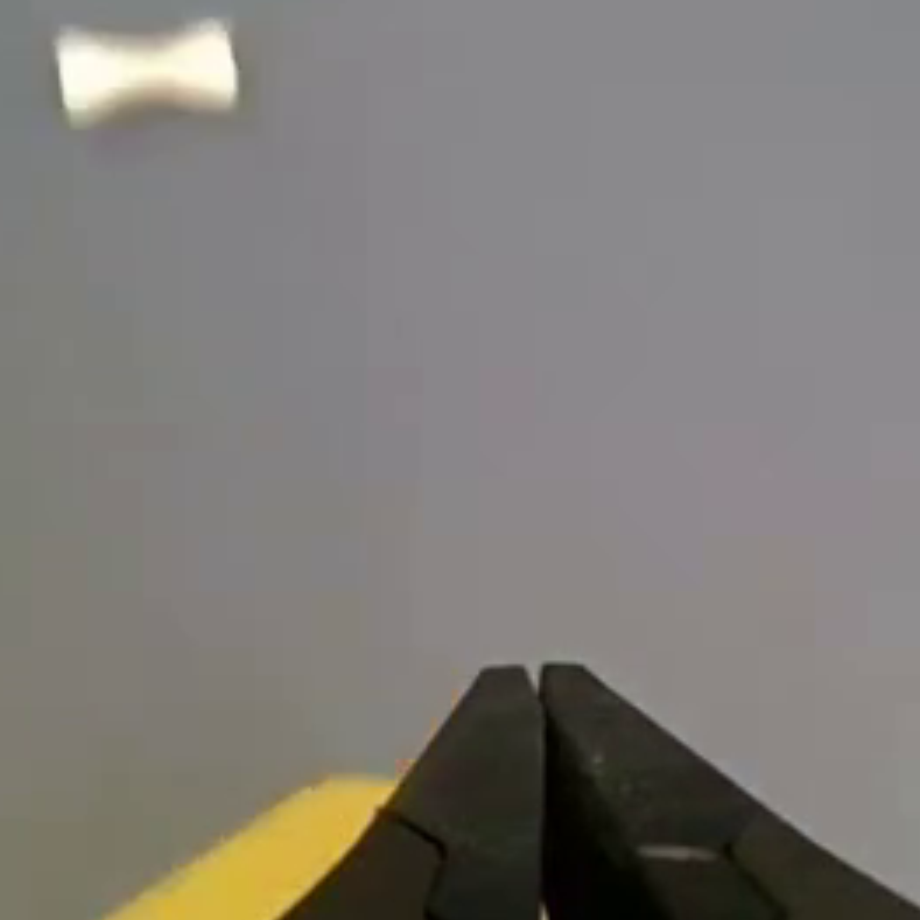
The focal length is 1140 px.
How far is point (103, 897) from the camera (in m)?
0.189
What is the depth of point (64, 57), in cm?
16.2
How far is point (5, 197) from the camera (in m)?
0.166
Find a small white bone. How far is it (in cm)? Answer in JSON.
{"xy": [124, 71], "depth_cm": 16.4}
